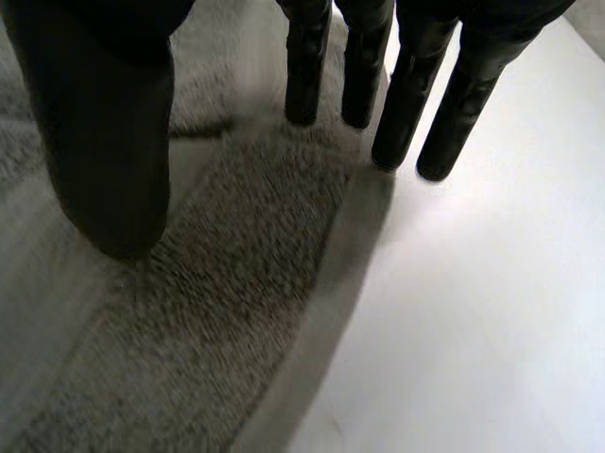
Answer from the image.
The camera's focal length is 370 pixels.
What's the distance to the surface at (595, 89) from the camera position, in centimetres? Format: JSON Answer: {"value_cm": 47.7}
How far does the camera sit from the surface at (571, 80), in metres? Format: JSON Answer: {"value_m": 0.458}
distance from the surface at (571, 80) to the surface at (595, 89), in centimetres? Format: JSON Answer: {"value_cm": 4.8}
